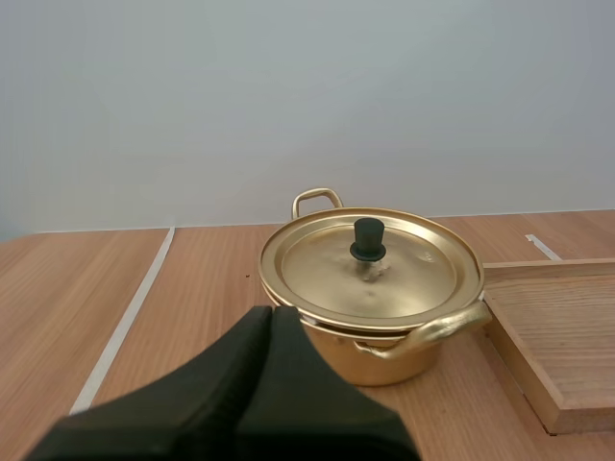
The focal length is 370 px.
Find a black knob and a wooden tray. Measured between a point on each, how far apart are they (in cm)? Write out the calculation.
Black knob: pixel (368, 249), depth ~ 28.3 cm
Wooden tray: pixel (552, 328), depth ~ 31.0 cm
Difference in the image plane ~ 17.3 cm
Depth difference = 31.0 - 28.3 = 2.7 cm
Distance = sqrt(difference in the image plane**2 + depth difference**2) = sqrt(17.3**2 + 2.7**2) = 17.5 cm
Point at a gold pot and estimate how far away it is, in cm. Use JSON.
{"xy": [382, 285], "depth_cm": 25.9}
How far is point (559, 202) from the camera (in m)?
0.513
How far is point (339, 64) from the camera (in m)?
0.410
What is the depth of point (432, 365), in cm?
29.0
